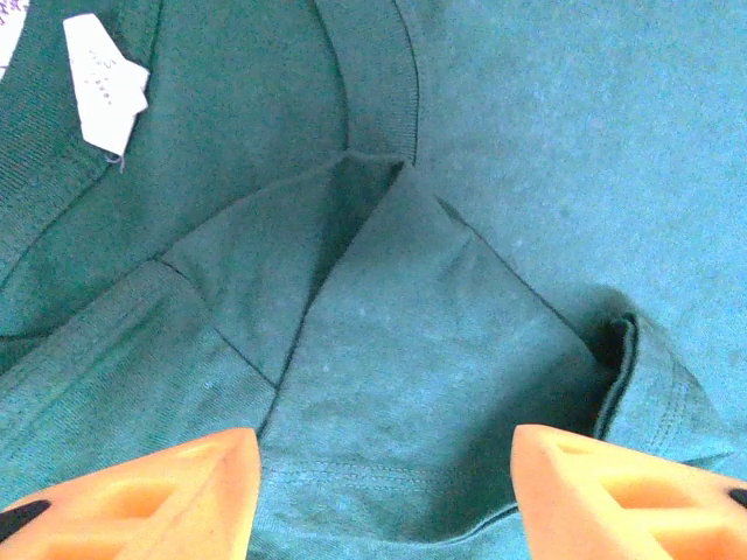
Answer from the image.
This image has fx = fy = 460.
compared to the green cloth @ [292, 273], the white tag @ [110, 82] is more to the left in this shot.
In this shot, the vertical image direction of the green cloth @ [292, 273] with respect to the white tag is down.
